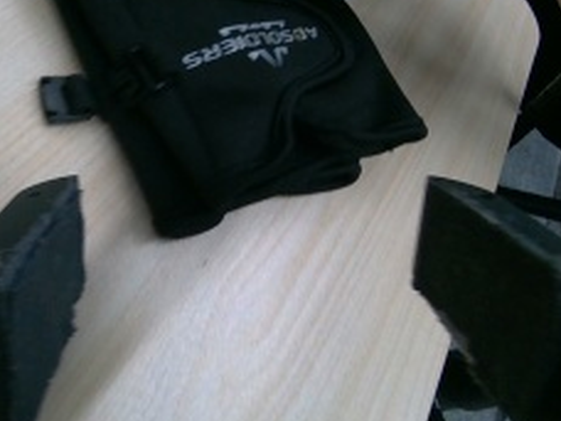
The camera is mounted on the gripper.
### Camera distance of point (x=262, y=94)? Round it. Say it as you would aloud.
Sixteen centimetres.

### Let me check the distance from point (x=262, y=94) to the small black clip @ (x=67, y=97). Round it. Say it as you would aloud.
Six centimetres.

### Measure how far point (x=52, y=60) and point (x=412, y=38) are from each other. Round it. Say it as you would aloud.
Seventeen centimetres.

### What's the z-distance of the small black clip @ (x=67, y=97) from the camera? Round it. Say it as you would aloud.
Fourteen centimetres.

